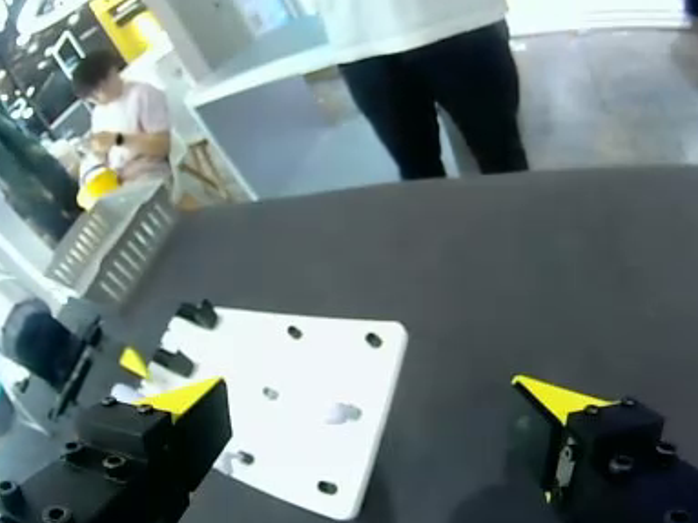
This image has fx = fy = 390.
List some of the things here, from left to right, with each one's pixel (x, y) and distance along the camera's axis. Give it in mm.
1. gray plastic basket: [102, 257]; 462 mm
2. white rectangular board: [310, 398]; 288 mm

